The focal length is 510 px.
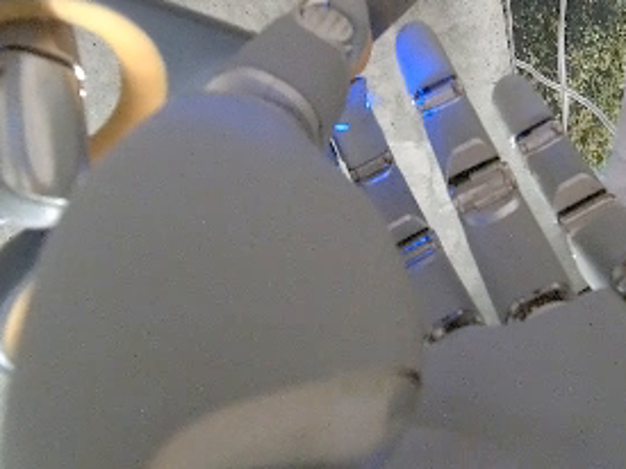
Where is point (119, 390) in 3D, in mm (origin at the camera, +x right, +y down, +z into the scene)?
(-17, 13, 50)

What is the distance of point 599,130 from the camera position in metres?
0.692

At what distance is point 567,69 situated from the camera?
716 millimetres

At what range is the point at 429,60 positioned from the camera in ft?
0.455

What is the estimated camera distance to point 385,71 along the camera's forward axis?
883mm

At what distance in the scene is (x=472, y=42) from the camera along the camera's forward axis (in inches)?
35.39

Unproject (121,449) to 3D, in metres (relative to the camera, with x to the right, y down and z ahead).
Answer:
(-0.015, 0.016, 0.047)

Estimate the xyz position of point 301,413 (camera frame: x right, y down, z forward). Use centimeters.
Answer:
(-0.1, 1.5, 4.8)

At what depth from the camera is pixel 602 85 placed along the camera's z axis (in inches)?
25.74

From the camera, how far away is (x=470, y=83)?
0.954 metres

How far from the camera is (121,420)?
0.158 ft

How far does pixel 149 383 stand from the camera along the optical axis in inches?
1.93
